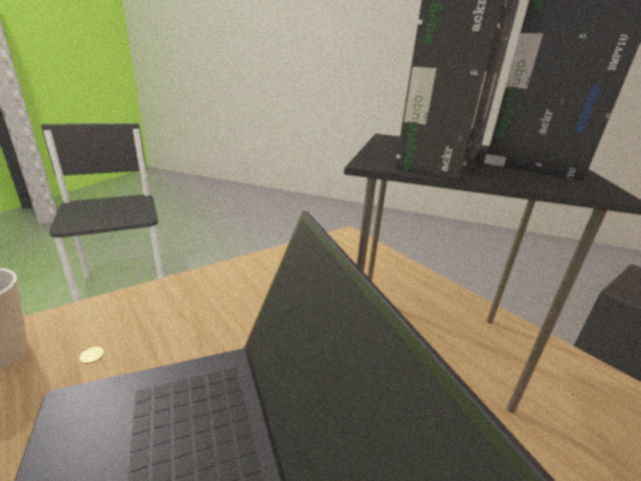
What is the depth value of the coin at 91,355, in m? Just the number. 0.444
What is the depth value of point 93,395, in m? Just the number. 0.381
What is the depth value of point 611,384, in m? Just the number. 0.456
